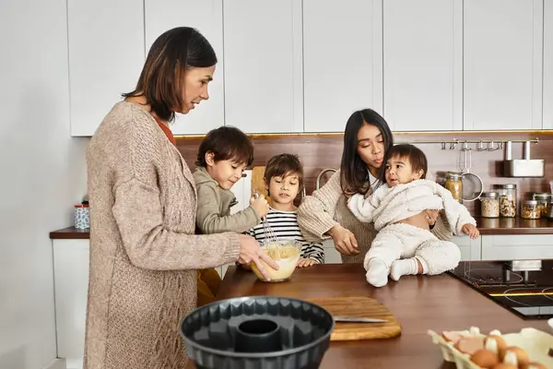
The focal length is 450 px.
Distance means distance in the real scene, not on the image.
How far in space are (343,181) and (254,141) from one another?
1348mm

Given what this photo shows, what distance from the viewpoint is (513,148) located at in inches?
124

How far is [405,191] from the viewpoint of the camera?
1.67 m

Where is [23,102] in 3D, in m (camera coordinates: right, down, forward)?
(-1.29, -0.42, 2.30)

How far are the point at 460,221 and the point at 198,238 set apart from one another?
3.34 feet

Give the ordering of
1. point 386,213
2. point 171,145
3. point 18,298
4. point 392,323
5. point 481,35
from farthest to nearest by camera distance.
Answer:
point 481,35 → point 18,298 → point 386,213 → point 171,145 → point 392,323

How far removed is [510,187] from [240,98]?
1.92 metres

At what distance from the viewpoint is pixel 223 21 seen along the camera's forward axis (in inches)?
111

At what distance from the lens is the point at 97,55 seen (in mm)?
2855

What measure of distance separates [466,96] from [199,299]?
219cm

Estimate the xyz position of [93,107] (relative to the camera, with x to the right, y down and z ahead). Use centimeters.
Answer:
(-117, -49, 288)

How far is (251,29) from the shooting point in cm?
282

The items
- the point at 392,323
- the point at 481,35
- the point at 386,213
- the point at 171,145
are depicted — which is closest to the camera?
the point at 392,323

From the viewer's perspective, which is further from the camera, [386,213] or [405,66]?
[405,66]

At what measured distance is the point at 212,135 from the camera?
64.1 inches

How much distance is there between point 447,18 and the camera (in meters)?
2.83

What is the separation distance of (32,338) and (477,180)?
9.63 ft

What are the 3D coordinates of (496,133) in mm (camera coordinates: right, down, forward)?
(1513, -352, 3090)

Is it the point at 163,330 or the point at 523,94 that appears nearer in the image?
the point at 163,330

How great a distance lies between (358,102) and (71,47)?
186 centimetres

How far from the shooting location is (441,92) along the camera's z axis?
2861 mm

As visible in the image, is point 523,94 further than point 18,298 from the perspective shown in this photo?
Yes

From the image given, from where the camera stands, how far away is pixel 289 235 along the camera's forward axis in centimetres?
205
